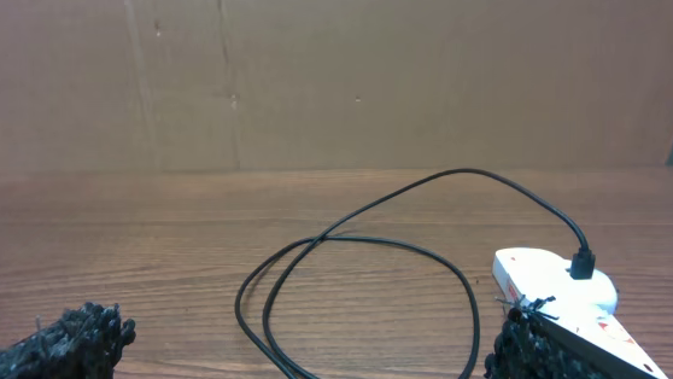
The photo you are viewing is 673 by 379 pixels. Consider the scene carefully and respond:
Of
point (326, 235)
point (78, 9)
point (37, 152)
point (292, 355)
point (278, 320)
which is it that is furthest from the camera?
point (37, 152)

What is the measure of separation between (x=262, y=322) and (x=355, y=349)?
83 mm

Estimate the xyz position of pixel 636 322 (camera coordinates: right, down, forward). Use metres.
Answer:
(0.245, 0.109, 0.335)

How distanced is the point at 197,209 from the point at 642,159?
66.2cm

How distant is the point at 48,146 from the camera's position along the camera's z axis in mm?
632

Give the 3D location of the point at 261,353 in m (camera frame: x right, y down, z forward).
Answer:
(-0.061, 0.131, 0.313)

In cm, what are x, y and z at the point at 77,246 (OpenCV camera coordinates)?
(-31.1, 6.9, 45.2)

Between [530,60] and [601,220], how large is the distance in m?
0.233

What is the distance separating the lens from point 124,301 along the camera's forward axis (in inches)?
14.45

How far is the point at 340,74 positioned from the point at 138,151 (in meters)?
0.359

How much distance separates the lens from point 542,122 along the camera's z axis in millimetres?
593

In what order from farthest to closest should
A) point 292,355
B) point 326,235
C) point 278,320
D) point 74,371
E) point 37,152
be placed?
point 37,152 > point 326,235 > point 278,320 > point 292,355 > point 74,371

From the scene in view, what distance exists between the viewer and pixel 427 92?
22.76 inches

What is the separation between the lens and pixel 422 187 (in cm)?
56.3

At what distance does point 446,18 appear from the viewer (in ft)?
1.750

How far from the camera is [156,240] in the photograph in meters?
0.458

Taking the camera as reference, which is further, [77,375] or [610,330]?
[610,330]

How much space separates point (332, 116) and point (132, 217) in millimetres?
319

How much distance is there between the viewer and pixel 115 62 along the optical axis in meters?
0.570

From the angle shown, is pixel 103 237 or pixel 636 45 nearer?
pixel 103 237

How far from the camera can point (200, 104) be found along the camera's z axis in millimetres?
596

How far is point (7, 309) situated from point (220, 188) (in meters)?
0.286
